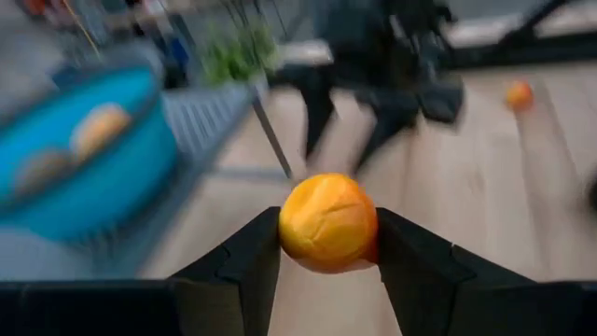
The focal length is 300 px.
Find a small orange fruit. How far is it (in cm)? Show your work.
Position in the image: (328, 222)
Opposite edges: (278, 223), (378, 223)
Size in pixels = 378 − 278 = 100 px
Real size ≈ 3.1 cm
Depth = focal length × real size / size in pixels = 300 × 3.1 / 100 = 9.3 cm
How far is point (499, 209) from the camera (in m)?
0.327
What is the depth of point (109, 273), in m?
0.213
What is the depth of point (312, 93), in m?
0.291
